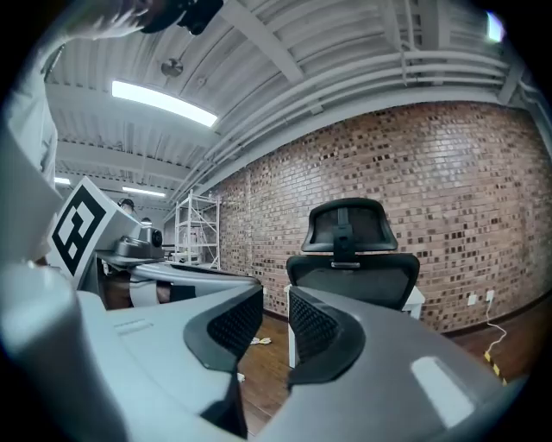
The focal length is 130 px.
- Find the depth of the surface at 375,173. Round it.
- ~3 ft
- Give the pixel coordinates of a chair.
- 354,258
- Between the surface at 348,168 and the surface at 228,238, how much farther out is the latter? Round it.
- ~3 ft
